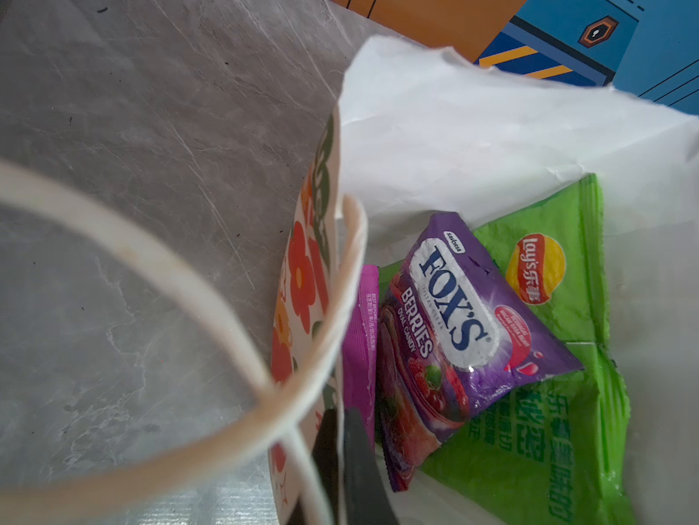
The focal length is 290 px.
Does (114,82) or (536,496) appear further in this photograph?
(114,82)

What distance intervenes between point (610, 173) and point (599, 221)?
0.03 metres

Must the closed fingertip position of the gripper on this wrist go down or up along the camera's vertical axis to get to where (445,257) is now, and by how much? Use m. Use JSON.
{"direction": "up", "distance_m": 0.052}

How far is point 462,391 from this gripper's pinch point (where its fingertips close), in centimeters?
8.9

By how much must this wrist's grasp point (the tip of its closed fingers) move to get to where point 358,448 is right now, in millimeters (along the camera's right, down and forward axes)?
(5, -5, -20)

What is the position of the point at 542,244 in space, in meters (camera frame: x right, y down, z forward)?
(0.111, -0.010, 0.173)

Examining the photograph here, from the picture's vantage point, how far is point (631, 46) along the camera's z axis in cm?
47.9

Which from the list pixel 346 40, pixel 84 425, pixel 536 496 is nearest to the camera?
pixel 536 496

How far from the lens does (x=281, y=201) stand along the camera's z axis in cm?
33.8

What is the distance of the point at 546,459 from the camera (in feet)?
0.51

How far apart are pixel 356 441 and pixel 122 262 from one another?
0.959 ft

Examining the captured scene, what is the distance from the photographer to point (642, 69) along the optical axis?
51.3cm

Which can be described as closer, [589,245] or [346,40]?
[589,245]

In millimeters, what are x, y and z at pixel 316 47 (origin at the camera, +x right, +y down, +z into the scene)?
(-46, -278, 401)

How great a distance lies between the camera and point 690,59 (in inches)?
19.36

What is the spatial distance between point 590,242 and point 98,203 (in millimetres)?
386

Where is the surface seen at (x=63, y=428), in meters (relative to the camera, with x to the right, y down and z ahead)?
(-0.231, 0.125, 0.234)

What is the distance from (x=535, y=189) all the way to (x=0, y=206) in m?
0.42

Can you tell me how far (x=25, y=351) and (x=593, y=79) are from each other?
85.5cm

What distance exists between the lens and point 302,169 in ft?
1.16

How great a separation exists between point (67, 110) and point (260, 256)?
22.6 centimetres

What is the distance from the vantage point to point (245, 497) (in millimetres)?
268

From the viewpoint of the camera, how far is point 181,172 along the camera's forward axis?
12.02 inches

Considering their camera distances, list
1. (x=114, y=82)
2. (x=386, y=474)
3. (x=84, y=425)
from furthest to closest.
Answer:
(x=114, y=82) > (x=84, y=425) > (x=386, y=474)

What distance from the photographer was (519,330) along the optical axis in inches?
6.12

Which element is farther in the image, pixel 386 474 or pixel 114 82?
pixel 114 82

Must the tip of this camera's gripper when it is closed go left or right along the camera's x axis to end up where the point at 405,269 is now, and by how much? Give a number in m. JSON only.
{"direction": "right", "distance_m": 0.038}
